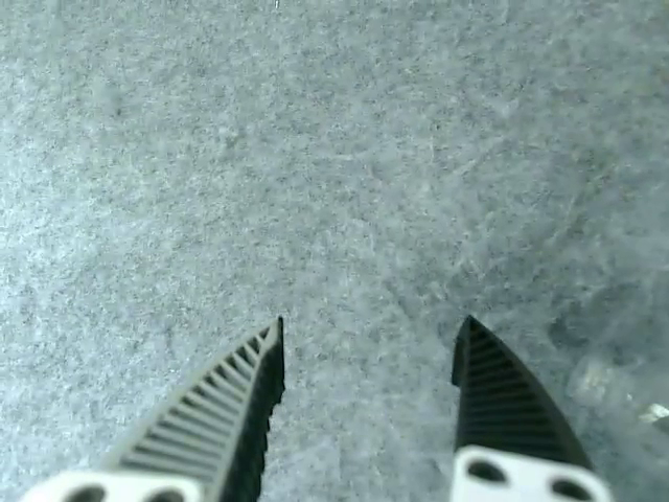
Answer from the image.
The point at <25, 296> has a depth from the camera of 9.3 inches.
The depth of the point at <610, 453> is 6.7 inches.
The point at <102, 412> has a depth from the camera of 8.6 inches.
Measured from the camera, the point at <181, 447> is 3.2 inches away.
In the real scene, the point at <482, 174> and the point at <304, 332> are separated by 3.9 inches, point to point.
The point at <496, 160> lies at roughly 7.6 inches from the camera.
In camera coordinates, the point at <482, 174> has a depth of 7.6 inches.
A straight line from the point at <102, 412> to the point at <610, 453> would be 8.4 inches long.
